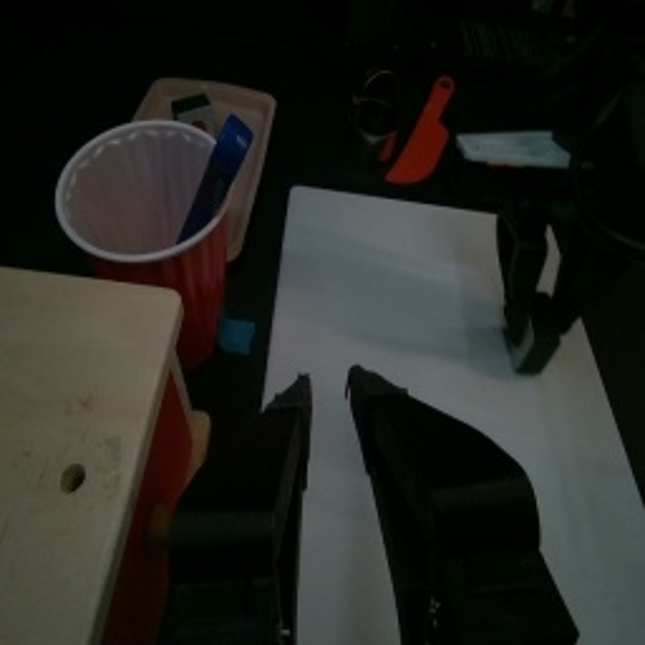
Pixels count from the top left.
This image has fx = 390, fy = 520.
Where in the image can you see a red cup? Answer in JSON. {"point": [142, 200]}
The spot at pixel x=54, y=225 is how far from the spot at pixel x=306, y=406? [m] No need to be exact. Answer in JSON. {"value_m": 0.36}
